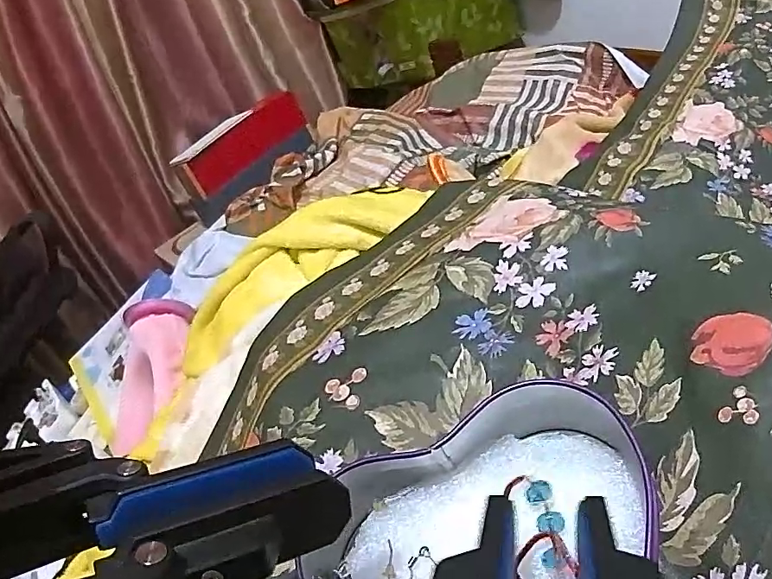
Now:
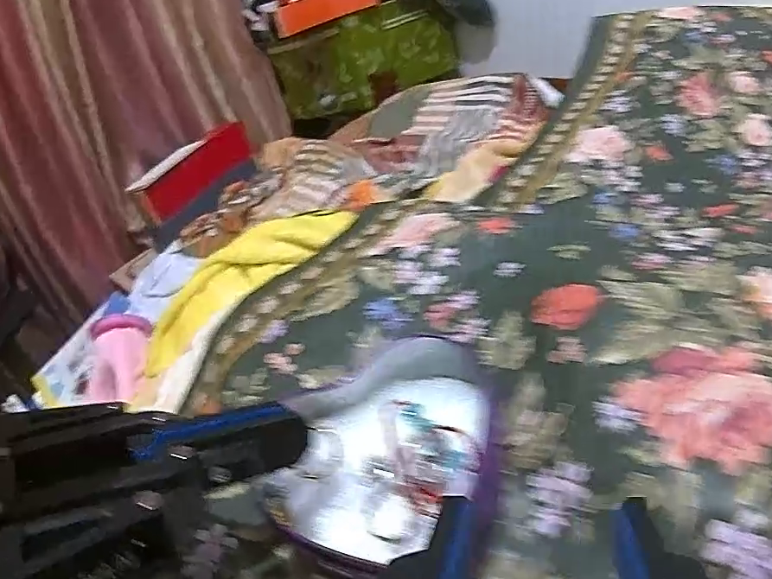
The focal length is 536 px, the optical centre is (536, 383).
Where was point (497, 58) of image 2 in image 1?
[562, 28]
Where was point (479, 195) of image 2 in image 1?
[568, 175]
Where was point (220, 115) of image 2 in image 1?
[271, 86]
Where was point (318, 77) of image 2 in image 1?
[375, 45]
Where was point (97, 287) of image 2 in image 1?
[142, 261]
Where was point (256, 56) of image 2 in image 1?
[308, 26]
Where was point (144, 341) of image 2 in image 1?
[184, 330]
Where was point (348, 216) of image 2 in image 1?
[416, 195]
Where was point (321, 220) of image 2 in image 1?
[383, 199]
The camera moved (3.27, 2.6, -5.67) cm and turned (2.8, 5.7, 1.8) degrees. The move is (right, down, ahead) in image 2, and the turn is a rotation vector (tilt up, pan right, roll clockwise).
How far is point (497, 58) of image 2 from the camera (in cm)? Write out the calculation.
Match in image 1: (562, 28)
Lens distortion: too large to triangulate
Estimated depth ~ 146.7 cm
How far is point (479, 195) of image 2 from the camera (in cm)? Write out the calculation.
Match in image 1: (568, 175)
Lens distortion: too large to triangulate
Estimated depth ~ 46.7 cm
